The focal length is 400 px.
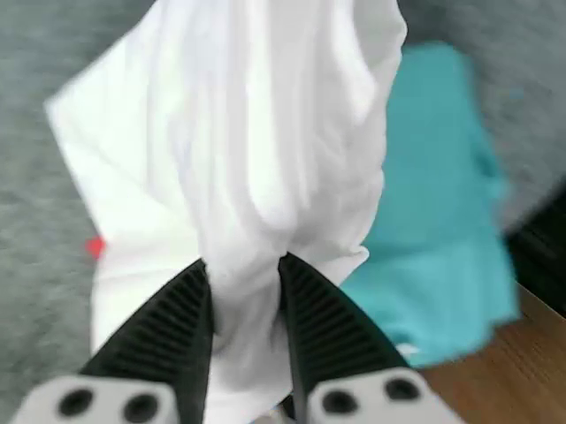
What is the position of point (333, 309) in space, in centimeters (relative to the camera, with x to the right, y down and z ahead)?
(1.4, 2.6, 10.2)

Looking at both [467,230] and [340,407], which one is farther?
[467,230]

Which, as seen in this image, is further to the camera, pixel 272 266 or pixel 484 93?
pixel 484 93

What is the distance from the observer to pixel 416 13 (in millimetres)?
217

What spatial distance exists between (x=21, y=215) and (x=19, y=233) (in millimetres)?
13

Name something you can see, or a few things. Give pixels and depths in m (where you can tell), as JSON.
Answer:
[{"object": "teal shirt", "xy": [433, 203], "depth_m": 0.181}, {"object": "white shirt", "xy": [265, 132]}]

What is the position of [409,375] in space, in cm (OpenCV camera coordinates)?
(2.6, 3.4, 8.0)

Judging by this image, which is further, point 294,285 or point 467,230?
point 467,230

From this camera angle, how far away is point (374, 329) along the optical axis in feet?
0.31

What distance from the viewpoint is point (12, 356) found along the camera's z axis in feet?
0.94

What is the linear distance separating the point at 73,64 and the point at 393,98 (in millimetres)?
175

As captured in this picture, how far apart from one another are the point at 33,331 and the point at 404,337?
0.25m

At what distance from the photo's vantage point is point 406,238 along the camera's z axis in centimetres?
18.0

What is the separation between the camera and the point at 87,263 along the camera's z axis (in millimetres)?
264

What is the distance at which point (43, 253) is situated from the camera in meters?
0.26

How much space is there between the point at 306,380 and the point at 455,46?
207 millimetres

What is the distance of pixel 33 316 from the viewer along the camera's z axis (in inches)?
10.87

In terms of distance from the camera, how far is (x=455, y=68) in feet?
0.58
